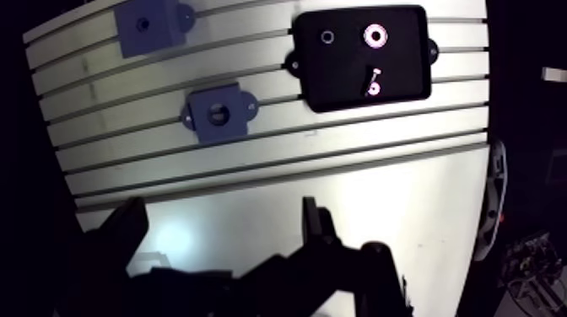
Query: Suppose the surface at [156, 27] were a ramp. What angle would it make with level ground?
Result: 2 degrees
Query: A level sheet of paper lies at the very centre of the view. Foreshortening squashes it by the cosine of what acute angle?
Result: 21 degrees
